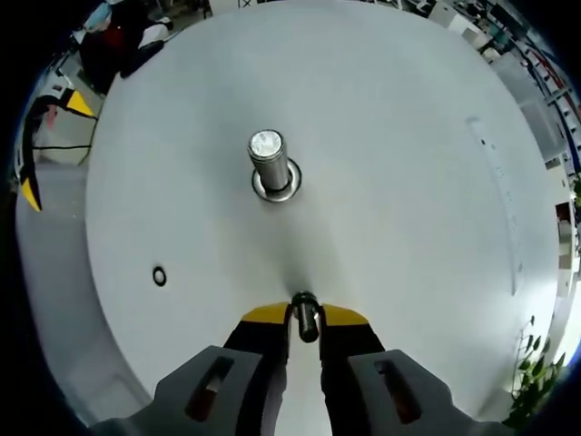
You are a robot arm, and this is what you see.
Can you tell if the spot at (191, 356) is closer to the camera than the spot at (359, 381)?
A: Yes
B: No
B: No

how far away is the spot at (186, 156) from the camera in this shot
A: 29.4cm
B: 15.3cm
B: 15.3cm

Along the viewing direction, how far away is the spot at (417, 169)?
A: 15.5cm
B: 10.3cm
A: 15.5cm

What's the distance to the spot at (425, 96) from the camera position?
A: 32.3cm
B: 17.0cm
B: 17.0cm

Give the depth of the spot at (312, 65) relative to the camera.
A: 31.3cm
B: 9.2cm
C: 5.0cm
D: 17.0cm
D: 17.0cm

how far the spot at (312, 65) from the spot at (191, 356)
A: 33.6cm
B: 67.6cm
A: 33.6cm

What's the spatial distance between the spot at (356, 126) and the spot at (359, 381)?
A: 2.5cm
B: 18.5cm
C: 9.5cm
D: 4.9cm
B: 18.5cm

